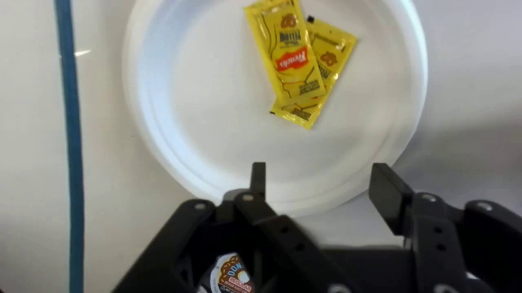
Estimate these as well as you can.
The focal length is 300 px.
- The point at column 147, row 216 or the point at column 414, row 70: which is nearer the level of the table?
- The point at column 147, row 216.
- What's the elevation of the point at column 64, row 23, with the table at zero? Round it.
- 0.04 metres.
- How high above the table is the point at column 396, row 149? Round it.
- 0.02 metres.
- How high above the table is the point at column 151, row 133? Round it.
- 0.02 metres.
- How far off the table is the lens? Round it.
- 0.24 metres.
